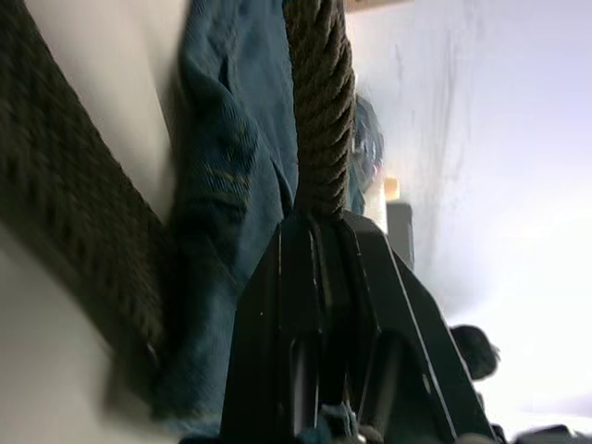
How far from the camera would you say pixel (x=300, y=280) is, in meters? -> approximately 0.065 meters
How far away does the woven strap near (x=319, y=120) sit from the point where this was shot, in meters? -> approximately 0.079 meters
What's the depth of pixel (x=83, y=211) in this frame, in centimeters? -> approximately 8.5 centimeters
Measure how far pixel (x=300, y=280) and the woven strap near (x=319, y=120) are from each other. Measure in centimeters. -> approximately 3.5 centimeters
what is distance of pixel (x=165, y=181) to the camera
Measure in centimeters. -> approximately 12.1 centimeters
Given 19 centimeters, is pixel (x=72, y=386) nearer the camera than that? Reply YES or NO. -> YES
